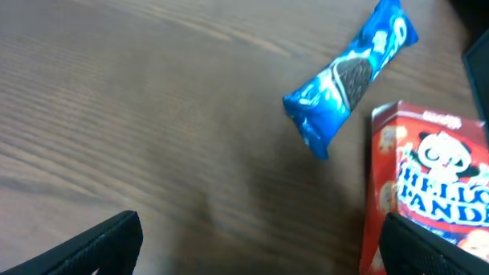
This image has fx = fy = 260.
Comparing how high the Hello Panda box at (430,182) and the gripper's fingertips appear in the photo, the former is higher.
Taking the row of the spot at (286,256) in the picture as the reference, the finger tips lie above it.
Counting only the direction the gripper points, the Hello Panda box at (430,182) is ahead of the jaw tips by 5 cm.
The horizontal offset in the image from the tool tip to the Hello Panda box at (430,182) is 10 cm to the right.
